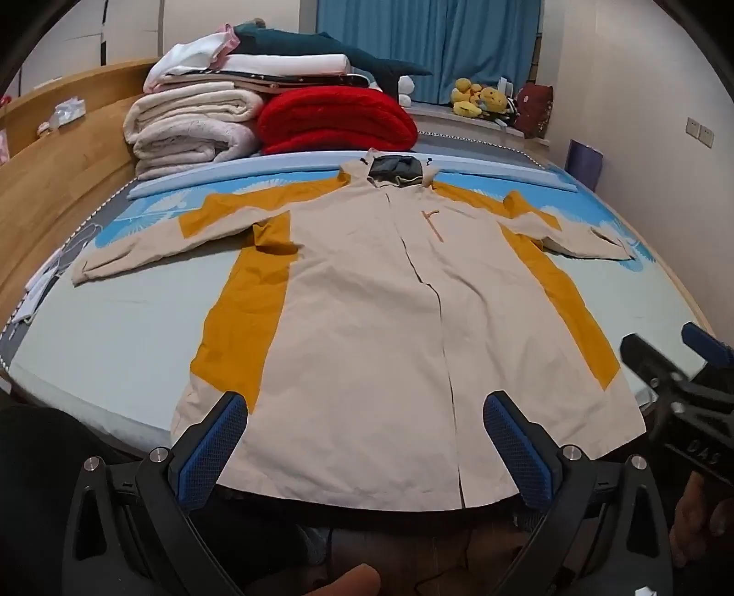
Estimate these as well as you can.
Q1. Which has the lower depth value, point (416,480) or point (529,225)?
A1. Point (416,480).

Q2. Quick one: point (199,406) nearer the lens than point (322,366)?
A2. Yes.

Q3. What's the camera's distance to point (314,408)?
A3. About 10.3 inches.

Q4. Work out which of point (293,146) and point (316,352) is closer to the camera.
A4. Point (316,352).

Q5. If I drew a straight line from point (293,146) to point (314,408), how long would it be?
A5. About 35.9 inches.

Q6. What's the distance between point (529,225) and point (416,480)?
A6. About 23.0 inches.

